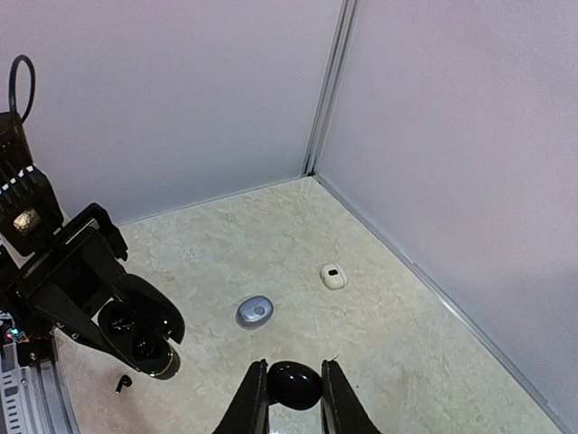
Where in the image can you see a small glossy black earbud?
[293, 387]

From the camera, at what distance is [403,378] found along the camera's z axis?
0.454 meters

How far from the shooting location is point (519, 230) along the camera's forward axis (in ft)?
1.498

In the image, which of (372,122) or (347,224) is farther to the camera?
(347,224)

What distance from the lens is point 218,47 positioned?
537mm

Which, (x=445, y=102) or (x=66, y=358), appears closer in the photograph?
(x=66, y=358)

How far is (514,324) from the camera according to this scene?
49.0cm

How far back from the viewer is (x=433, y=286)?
63.6 cm

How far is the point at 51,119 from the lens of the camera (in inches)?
16.69

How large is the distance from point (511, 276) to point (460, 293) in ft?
0.445

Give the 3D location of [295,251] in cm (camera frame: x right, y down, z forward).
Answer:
(1.1, 7.5, 64.2)

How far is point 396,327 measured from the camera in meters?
0.535

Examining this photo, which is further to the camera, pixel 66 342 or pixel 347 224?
pixel 347 224

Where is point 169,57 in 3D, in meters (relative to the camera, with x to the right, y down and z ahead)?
(-0.227, -0.296, 0.495)

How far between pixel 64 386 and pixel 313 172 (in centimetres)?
81.9

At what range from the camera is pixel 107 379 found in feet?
1.187

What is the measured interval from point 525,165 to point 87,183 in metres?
0.840

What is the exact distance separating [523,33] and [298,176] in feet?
2.321
